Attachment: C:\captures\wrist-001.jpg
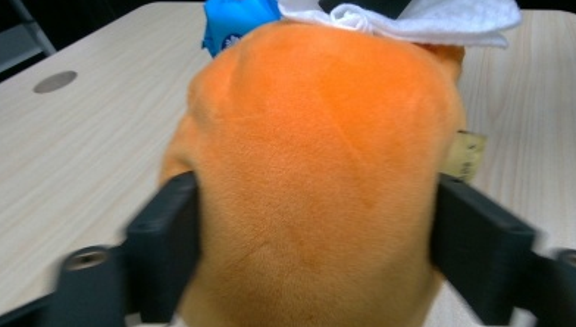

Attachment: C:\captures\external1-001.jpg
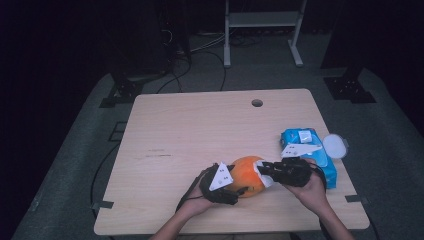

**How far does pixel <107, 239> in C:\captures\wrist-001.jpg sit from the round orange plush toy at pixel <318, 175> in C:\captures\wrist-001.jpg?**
179 mm

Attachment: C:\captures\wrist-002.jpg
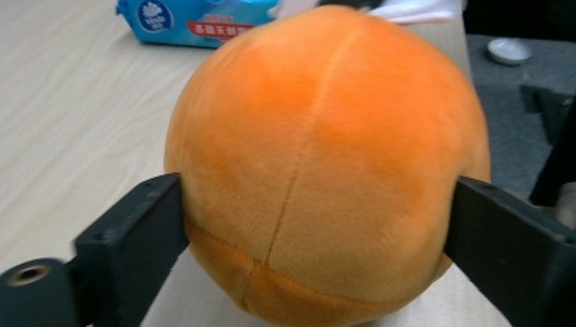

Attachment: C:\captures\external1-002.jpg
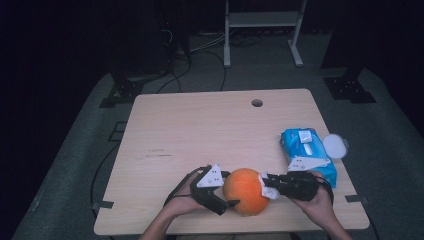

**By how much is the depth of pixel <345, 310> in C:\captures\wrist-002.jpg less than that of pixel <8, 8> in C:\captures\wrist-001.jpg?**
1442 mm

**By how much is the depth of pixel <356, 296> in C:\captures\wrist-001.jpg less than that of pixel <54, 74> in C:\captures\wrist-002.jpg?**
218 mm

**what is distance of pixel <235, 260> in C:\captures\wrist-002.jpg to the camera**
76 mm

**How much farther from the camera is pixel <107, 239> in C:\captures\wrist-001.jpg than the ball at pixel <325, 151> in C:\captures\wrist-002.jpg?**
128 mm

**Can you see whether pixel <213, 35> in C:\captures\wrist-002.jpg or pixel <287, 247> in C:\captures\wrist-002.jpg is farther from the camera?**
pixel <213, 35> in C:\captures\wrist-002.jpg

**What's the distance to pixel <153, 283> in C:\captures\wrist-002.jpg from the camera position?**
74 mm

